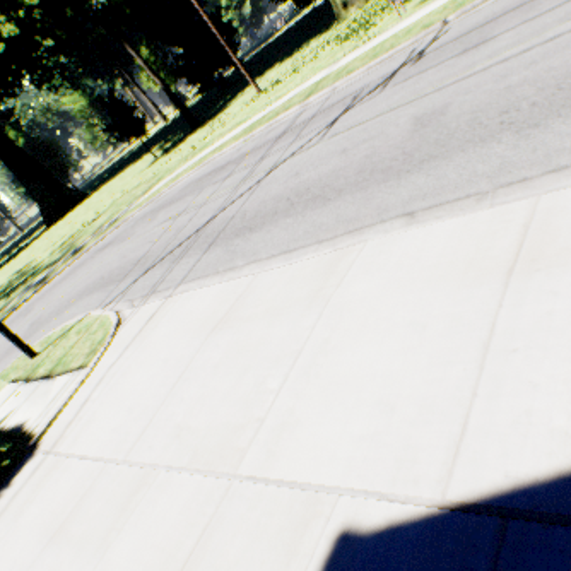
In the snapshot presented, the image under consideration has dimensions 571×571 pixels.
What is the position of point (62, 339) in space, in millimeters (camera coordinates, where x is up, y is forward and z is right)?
(-1243, 12747, -5068)

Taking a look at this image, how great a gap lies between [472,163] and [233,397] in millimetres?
3919

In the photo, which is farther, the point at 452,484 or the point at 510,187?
the point at 510,187

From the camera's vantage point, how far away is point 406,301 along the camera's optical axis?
503cm

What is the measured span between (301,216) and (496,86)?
3.51m

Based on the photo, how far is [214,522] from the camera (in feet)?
14.7

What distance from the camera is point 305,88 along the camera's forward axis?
1907cm

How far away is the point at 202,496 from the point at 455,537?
2.54 meters

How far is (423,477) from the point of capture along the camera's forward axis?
11.4ft

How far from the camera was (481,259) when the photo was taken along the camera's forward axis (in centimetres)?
482

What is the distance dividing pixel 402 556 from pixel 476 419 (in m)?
0.99

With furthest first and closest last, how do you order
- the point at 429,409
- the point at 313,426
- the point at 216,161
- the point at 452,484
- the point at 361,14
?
the point at 361,14, the point at 216,161, the point at 313,426, the point at 429,409, the point at 452,484

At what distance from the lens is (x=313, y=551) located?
360 centimetres

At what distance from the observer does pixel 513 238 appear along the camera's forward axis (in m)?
4.76

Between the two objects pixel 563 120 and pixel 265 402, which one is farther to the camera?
pixel 563 120

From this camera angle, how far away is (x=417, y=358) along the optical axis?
4.35 meters

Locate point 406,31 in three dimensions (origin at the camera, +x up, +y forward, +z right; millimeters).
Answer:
(7084, 15305, 3402)

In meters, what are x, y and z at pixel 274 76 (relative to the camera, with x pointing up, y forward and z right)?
(11.41, 30.20, -0.53)

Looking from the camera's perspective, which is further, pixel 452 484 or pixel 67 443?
pixel 67 443

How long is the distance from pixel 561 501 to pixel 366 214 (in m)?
5.03

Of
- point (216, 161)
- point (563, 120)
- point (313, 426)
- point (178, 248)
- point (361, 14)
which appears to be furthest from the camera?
point (361, 14)

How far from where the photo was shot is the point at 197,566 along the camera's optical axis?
13.8 feet

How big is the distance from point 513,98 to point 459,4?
797 centimetres
